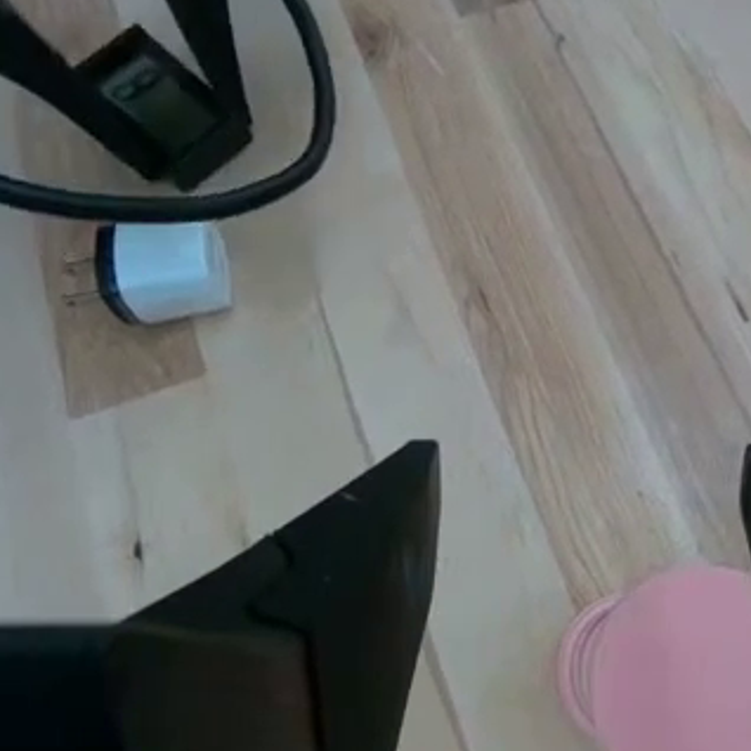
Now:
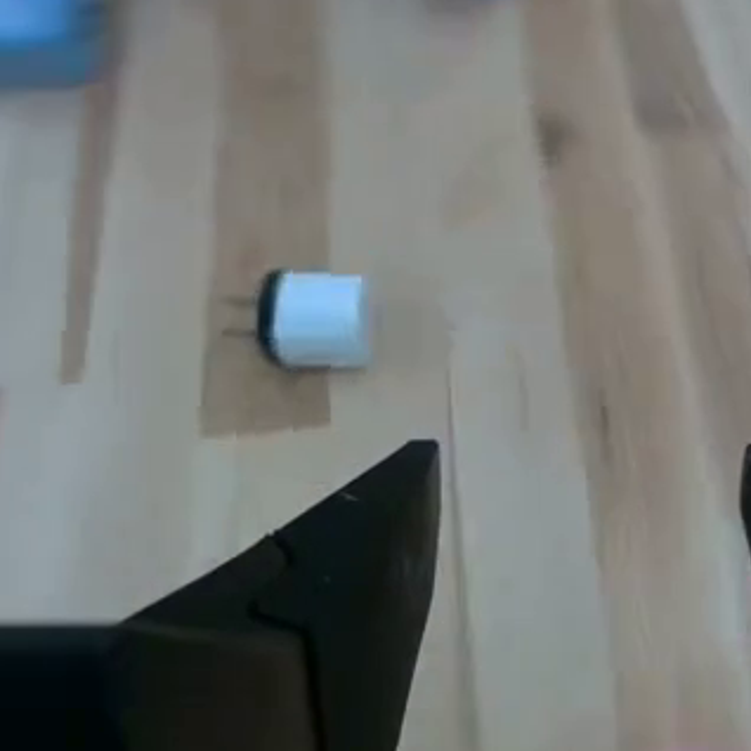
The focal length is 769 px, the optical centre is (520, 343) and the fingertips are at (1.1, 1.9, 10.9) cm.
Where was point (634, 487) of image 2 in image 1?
[529, 360]
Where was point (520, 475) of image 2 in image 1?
[414, 377]
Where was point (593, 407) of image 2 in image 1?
[470, 287]
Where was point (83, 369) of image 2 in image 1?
out of view
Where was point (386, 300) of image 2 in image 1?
[234, 234]
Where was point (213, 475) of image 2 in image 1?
[91, 452]
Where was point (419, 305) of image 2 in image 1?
[270, 228]
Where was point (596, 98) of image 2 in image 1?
out of view
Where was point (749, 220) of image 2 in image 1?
[586, 80]
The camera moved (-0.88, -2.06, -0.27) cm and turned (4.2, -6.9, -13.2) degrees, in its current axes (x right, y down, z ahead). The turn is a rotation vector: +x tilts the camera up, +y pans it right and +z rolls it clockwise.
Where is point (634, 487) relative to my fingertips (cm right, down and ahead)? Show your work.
In image 1: (529, 360)
Lens distortion: small
Corrected for the turn = (529, 360) rotated by (-4.2, 6.9, 13.2) degrees = (611, 429)
Shift in y = 429 - 487 = -58 px
Pixels from centre = 429 - 343 = 86 px
Depth = (focal length × move down - pixels from centre × move ahead) / shift = (769 × (-2.06) - 86 × (-0.27)) / (-58) = (-1584.14 - (-23.22)) / (-58) = -1560.92 / (-58) = 26.9 cm
Right of the camera = (x - centre x) × depth / focal length = (634 - 520) × 26.9 / 769 = 4.0 cm
Down from the camera = (y - centre y) × depth / focal length = (487 - 343) × 26.9 / 769 = 5.0 cm
Offset = (right, down, depth) - fingertips = (4.0, 5.0, 26.9) - (1.1, 1.9, 10.9) = (2.9, 3.1, 16.0) cm
Would closing now pinch that exact spot? no
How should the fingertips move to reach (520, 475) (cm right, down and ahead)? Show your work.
In image 1: (414, 377)
Lens distortion: small
Corrected for the turn = (414, 377) rotated by (-4.2, 6.9, 13.2) degrees = (495, 418)
Shift in y = 418 - 475 = -57 px
Pixels from centre = 418 - 343 = 75 px
Depth = (focal length × move down - pixels from centre × move ahead) / shift = (769 × (-2.06) - 75 × (-0.27)) / (-57) = (-1584.14 - (-20.25)) / (-57) = -1563.89 / (-57) = 27.4 cm
Right of the camera = (x - centre x) × depth / focal length = (520 - 520) × 27.4 / 769 = 0.0 cm
Down from the camera = (y - centre y) × depth / focal length = (475 - 343) × 27.4 / 769 = 4.7 cm
Offset = (right, down, depth) - fingertips = (0.0, 4.7, 27.4) - (1.1, 1.9, 10.9) = (-1.1, 2.8, 16.5) cm
Would closing now pinch that exact spot? no
